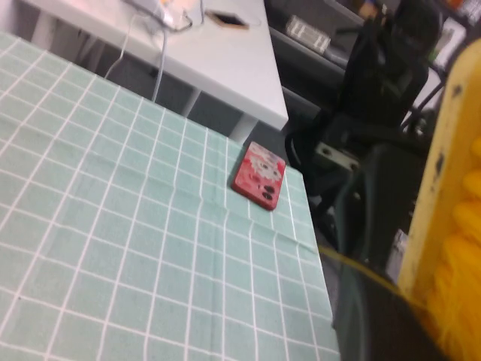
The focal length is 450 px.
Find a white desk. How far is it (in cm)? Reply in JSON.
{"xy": [226, 53], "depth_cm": 110.5}
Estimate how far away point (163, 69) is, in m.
0.927
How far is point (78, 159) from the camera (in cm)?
54.3
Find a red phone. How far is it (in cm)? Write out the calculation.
Pixel: (259, 175)
Edges: (238, 165), (281, 186)
Apparent size = sqrt((281 - 238)**2 + (186 - 165)**2) = 48 px
Real size ~ 7.8 cm
Depth = focal length * real size / apparent size = 450 * 7.8 / 48 = 73.1 cm
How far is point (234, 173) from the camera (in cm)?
70.8
